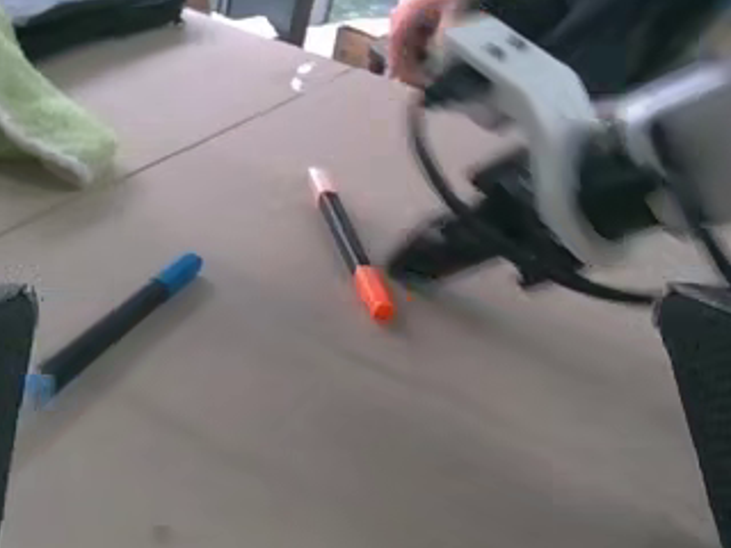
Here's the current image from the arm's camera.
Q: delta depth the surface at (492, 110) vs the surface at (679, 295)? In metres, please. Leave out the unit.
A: 0.263
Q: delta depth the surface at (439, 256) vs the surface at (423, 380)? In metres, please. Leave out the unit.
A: 0.059
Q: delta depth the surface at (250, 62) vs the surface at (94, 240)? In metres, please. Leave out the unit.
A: 0.279
